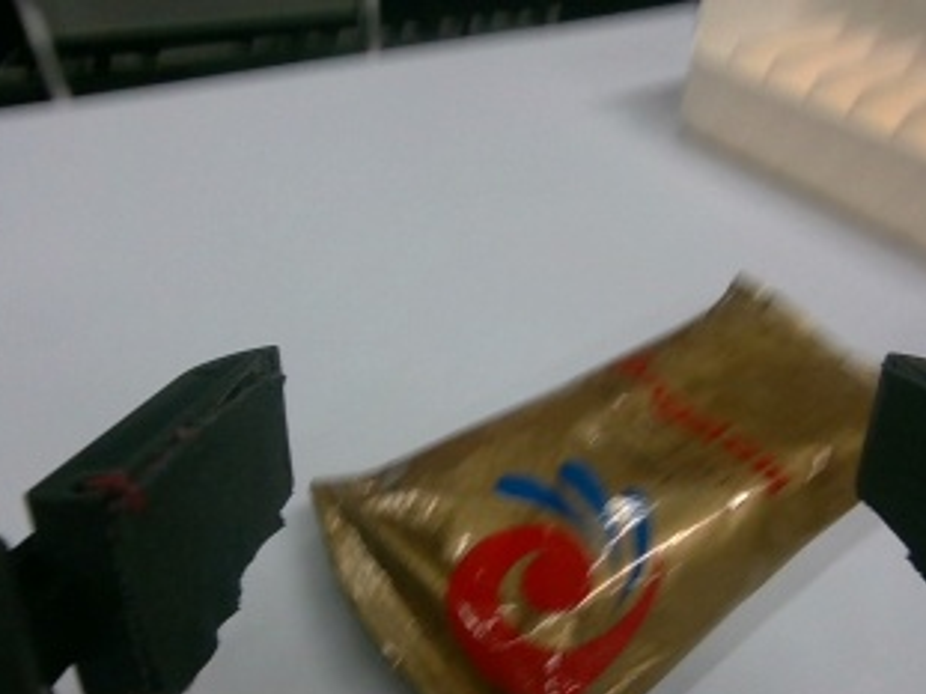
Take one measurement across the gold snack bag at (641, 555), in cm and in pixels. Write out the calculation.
True size ≈ 8.0 cm
Endpoints: (562, 387), (687, 650)
Size in pixels = √((687 − 562)² + (650 − 387)²) = 291 px
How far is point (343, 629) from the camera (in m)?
0.162
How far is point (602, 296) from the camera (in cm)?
27.7
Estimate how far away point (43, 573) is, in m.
0.060
